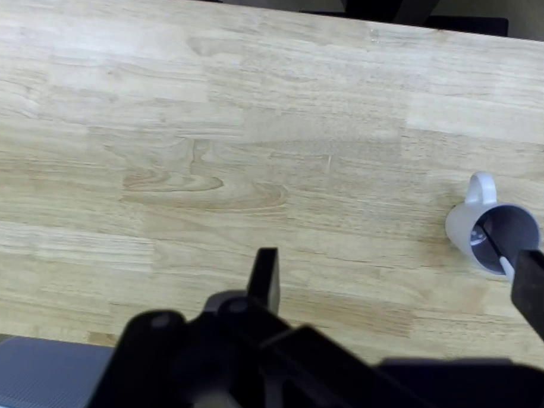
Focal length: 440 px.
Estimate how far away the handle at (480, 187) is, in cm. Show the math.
True size ≈ 3.8 cm
Edge pixels: (480, 172), (480, 203)
Size in the image = 203 - 172 = 31 px
Distance from the camera = focal length × true size / size in the image = 440 × 3.8 / 31 = 53.9 cm
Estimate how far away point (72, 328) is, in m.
0.658
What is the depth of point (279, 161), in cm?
62.5
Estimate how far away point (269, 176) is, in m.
0.627
